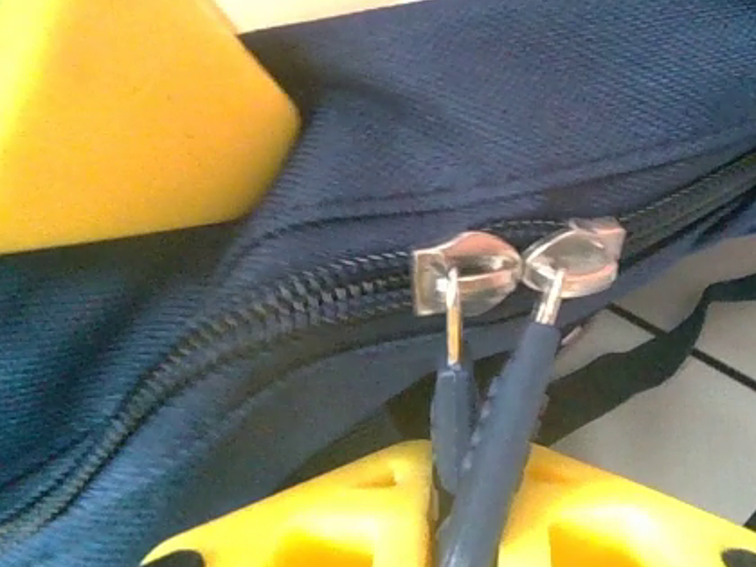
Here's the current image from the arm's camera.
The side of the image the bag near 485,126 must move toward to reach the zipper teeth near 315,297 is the left.
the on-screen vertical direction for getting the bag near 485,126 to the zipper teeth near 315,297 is down
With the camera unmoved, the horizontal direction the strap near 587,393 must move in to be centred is left.
